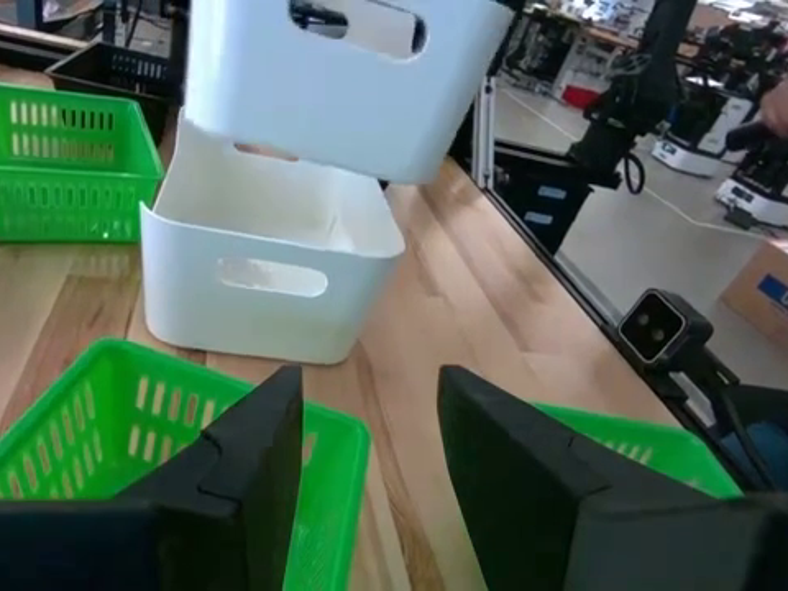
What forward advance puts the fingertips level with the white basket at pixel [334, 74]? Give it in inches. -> 4.4 inches
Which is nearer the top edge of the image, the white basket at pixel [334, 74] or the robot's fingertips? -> The white basket at pixel [334, 74]
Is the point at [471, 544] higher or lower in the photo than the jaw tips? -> Lower
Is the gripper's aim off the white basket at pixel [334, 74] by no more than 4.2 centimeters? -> Nope
